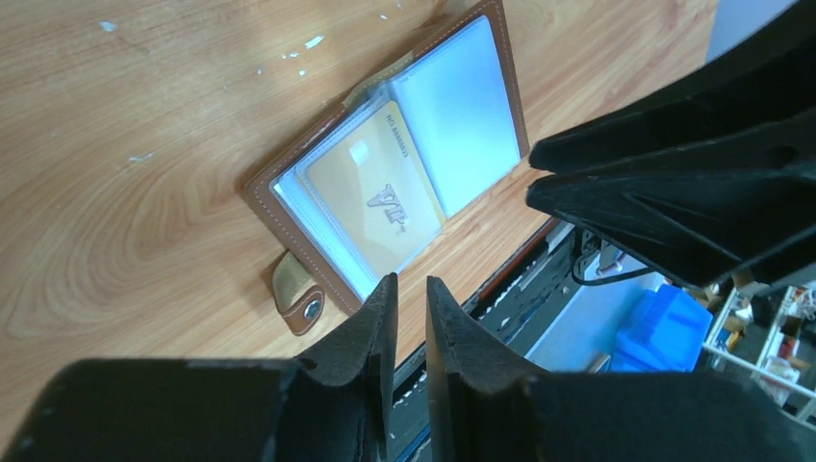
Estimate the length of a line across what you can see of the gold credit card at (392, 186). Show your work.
Actual size ≈ 5.4 cm
Edges: (341, 226), (422, 163)
Apparent size = sqrt((422 - 341)^2 + (226 - 163)^2) = 103 px
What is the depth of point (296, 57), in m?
0.165
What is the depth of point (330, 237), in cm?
19.6
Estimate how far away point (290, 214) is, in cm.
17.9
